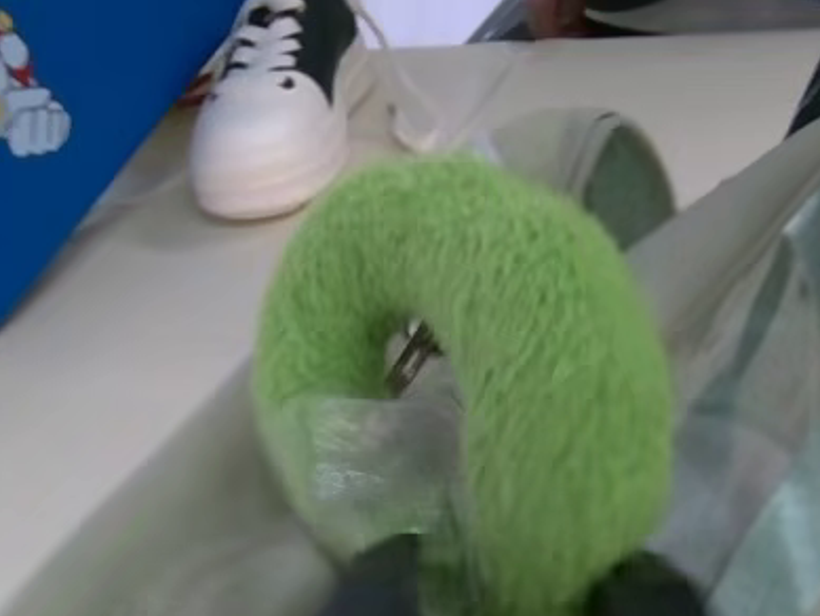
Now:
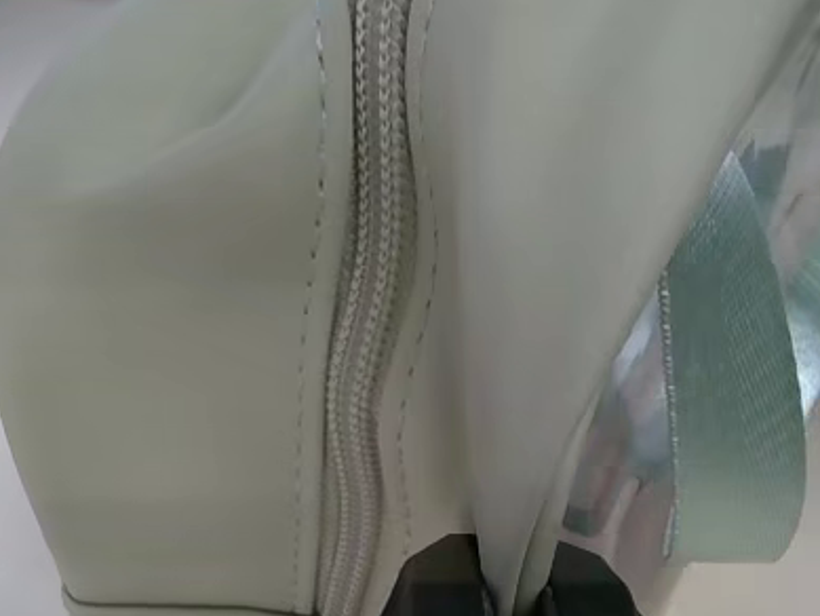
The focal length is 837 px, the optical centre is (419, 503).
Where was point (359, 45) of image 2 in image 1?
moved
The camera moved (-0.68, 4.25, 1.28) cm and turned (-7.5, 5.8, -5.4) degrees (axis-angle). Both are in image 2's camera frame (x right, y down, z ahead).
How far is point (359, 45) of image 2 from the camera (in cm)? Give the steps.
Match in image 1: it moved, so can't triangulate
Depth by eye ≈ 8.8 cm
